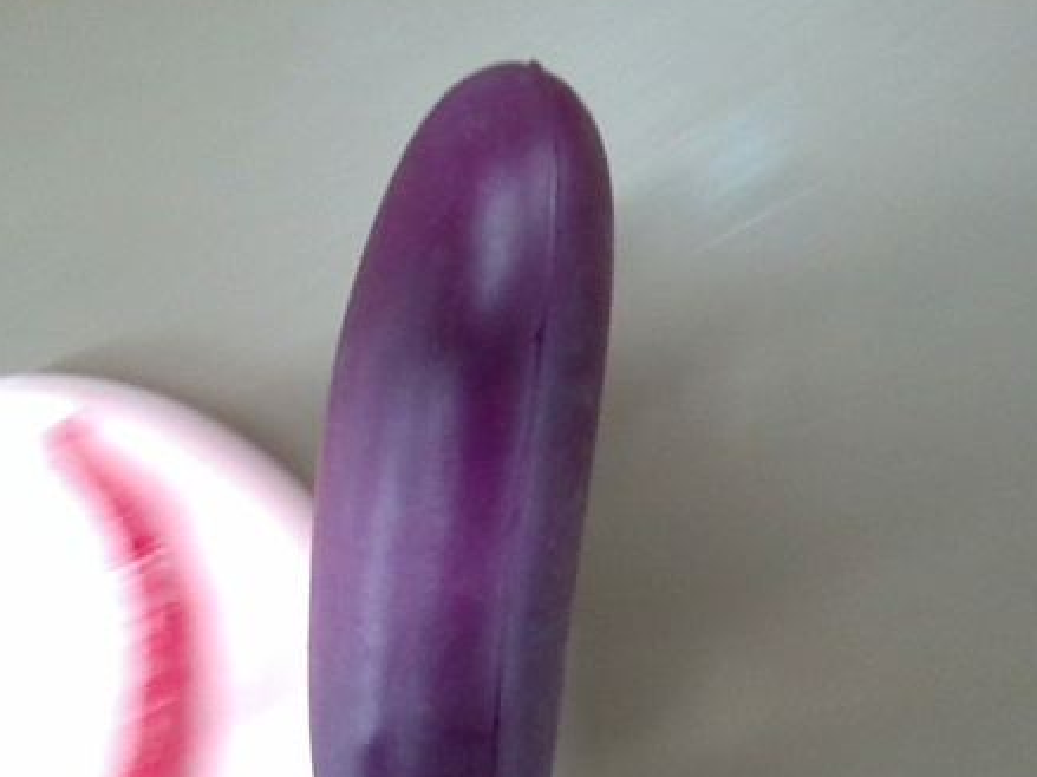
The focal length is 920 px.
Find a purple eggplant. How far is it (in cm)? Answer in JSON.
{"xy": [473, 338], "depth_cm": 10.3}
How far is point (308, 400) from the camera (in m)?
0.277
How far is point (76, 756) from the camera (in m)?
0.313
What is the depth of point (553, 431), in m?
0.109
